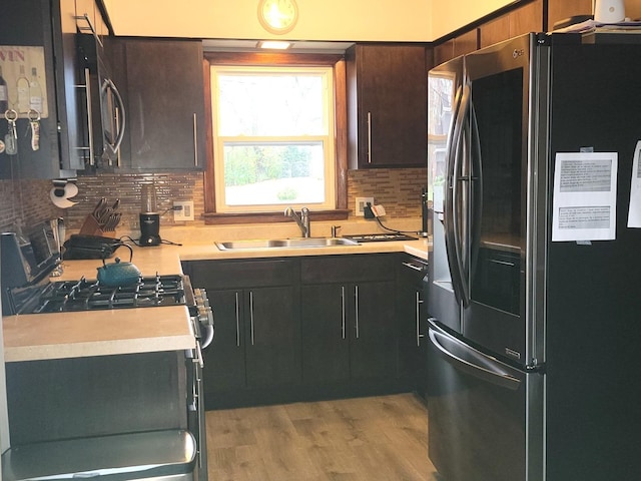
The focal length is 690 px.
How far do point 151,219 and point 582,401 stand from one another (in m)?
2.62

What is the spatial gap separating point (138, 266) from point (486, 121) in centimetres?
177

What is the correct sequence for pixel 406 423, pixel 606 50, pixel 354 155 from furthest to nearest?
pixel 354 155 → pixel 406 423 → pixel 606 50

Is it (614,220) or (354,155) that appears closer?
(614,220)

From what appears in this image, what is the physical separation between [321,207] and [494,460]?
2377 millimetres

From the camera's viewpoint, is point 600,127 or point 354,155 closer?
point 600,127

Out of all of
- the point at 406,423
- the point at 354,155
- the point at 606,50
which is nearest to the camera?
the point at 606,50

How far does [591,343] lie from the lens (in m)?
2.09

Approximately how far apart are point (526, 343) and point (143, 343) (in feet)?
3.66

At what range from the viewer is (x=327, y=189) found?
4387mm

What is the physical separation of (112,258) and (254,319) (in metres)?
0.80

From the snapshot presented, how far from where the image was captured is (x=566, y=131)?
6.59 feet

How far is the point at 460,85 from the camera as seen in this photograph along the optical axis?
2330 millimetres

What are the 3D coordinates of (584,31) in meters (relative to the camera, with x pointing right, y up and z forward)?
(0.78, 0.62, 2.03)

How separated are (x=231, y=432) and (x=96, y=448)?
1.70 metres

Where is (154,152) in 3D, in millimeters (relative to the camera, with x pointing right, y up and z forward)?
(-919, 486, 3797)

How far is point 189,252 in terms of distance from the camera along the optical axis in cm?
363

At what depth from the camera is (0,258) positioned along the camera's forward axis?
6.15 feet

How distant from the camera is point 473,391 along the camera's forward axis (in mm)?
2377

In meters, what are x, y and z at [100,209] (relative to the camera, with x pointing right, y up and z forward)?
(-1.23, 0.17, 3.82)

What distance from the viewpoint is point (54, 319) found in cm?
200

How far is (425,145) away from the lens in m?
4.07
